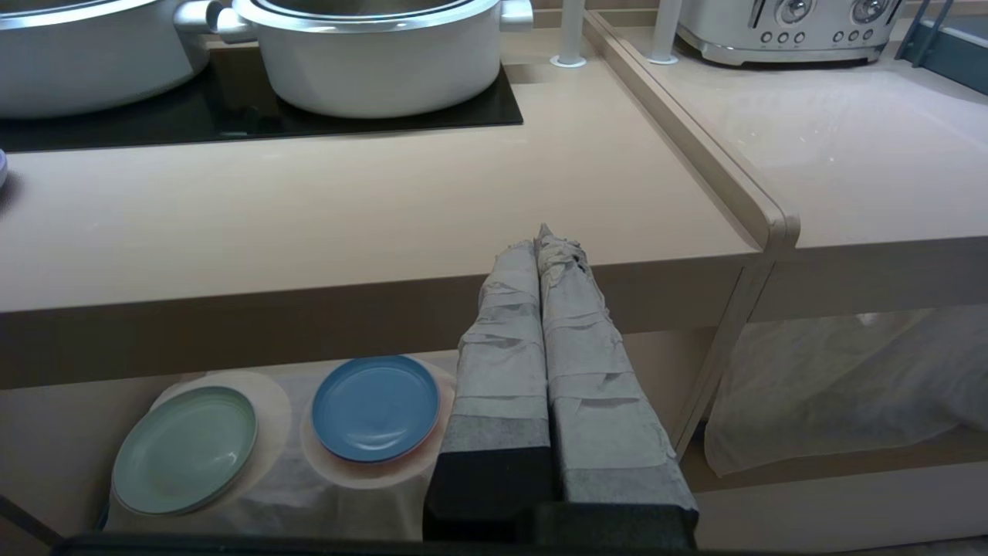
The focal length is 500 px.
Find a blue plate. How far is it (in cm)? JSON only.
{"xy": [375, 404], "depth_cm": 77.0}
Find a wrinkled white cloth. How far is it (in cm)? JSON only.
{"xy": [852, 383], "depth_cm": 75.9}
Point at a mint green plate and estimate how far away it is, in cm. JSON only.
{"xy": [183, 454], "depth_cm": 70.6}
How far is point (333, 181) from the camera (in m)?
0.495
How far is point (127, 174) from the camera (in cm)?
51.1
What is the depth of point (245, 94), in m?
0.662
